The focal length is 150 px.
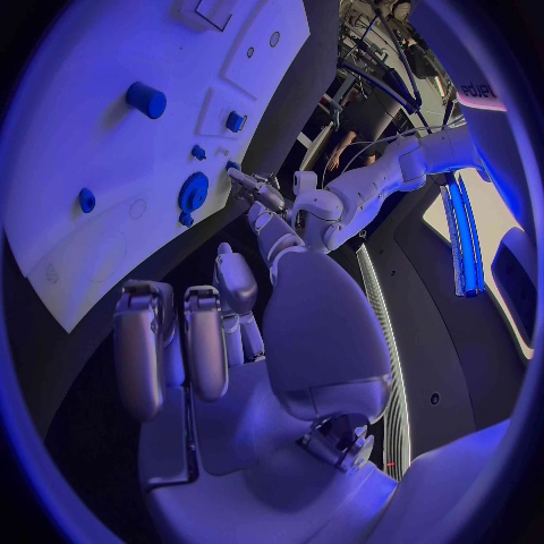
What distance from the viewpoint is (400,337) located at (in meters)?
1.28

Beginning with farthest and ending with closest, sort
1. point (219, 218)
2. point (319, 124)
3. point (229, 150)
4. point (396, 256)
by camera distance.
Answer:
1. point (396, 256)
2. point (319, 124)
3. point (219, 218)
4. point (229, 150)

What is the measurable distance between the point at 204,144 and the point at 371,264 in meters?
2.87

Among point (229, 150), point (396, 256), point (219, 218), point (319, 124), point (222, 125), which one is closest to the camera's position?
point (222, 125)

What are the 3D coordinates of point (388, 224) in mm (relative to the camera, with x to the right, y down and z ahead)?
(2297, -716, 2326)

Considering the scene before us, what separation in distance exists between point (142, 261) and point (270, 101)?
341mm

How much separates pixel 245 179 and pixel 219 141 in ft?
0.26

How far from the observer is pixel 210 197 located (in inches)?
11.80

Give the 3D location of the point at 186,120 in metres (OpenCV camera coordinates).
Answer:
(-0.094, -0.141, 0.130)

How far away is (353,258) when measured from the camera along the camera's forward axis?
255.2cm

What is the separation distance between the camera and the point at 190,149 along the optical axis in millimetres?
167

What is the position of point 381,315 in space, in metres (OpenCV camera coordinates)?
(1.506, 0.464, 1.664)

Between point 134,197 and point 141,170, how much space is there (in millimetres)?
28

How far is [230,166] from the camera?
0.27 m

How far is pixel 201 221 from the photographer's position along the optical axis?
1.095 feet

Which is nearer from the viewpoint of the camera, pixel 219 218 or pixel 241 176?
pixel 241 176

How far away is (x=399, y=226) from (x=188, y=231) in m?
3.06

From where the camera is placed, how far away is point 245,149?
0.29m

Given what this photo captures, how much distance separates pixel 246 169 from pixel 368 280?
2548 millimetres

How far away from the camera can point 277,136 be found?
1.313 ft

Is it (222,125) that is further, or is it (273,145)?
(273,145)

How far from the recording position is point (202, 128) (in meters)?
0.15

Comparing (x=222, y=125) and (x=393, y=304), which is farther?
(x=393, y=304)
